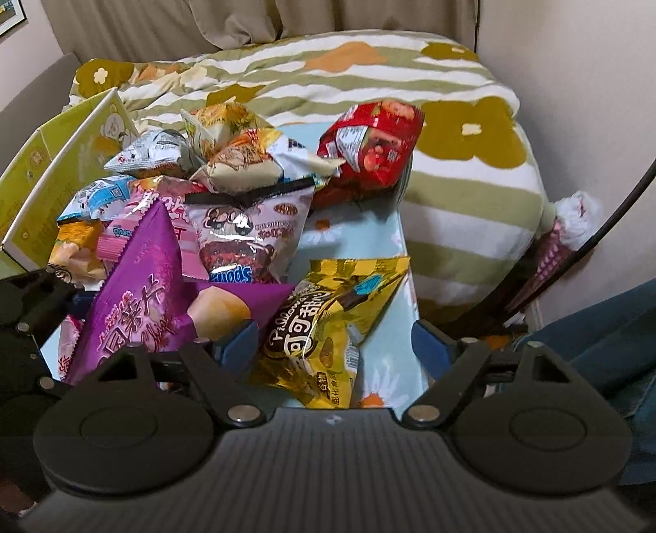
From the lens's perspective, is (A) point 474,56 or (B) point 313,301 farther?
(A) point 474,56

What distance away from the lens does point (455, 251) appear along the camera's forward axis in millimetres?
537

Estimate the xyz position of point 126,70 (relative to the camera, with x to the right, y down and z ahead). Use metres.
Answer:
(-0.921, -0.845, 0.933)

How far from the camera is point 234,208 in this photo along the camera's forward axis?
220 mm

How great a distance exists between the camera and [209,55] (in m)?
1.07

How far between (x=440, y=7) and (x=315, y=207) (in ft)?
4.32

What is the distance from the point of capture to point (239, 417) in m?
0.06

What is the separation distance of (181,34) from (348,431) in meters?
1.75

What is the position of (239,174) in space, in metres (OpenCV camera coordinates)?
(-0.073, -0.067, 0.228)

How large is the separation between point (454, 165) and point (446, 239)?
5.78 inches

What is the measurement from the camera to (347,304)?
0.608 feet

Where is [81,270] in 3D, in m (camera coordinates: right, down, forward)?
(-0.237, 0.010, 0.217)

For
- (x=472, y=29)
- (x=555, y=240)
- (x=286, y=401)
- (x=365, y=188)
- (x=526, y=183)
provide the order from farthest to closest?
(x=472, y=29) > (x=555, y=240) > (x=526, y=183) > (x=365, y=188) > (x=286, y=401)

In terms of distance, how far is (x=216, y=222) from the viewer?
21.4 centimetres

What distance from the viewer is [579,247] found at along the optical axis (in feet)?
1.75

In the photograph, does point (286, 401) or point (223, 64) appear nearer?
point (286, 401)

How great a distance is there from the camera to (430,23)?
99.4 cm

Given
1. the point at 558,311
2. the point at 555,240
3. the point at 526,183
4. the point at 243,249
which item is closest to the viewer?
the point at 243,249

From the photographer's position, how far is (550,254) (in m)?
0.62

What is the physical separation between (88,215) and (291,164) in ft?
0.72

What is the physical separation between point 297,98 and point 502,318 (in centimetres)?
89.6

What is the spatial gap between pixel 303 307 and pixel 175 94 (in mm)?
1140

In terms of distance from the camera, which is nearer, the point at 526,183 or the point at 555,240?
the point at 526,183
